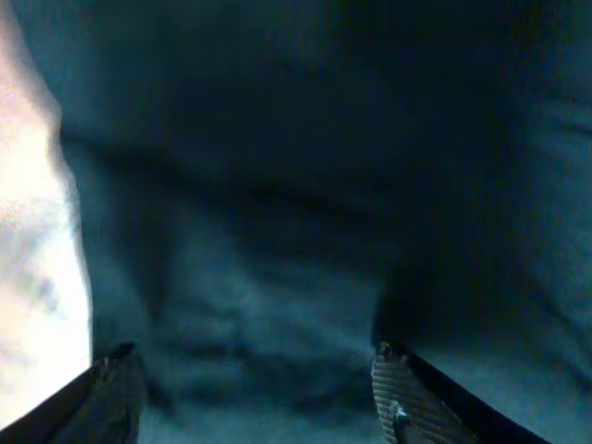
Does the dark fabric near 344,158 lie left or right of the jaws?
right

need the TCP aimed at the dark fabric near 344,158, camera frame up or down?
up

How much distance separates the camera from the dark fabric near 344,158? (Unit: centimeters) No need to be exact. Write numbers in words.
ten centimetres

